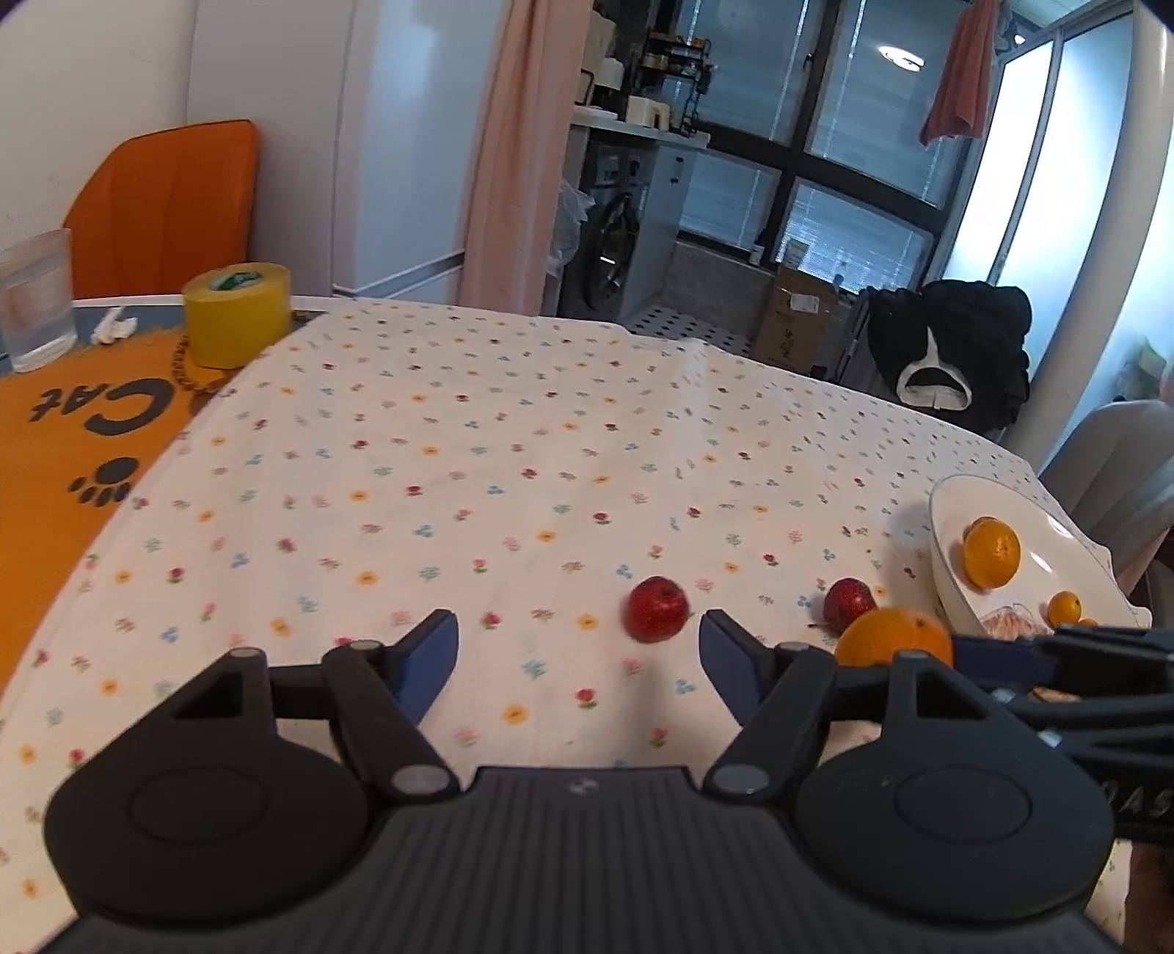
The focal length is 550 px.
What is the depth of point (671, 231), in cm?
237.8
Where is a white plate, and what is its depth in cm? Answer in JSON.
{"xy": [1033, 525], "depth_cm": 29.0}
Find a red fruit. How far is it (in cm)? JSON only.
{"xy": [658, 604], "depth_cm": 20.2}
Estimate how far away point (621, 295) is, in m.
2.080
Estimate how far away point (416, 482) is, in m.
0.251
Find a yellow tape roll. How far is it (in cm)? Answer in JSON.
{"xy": [238, 306], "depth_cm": 28.7}
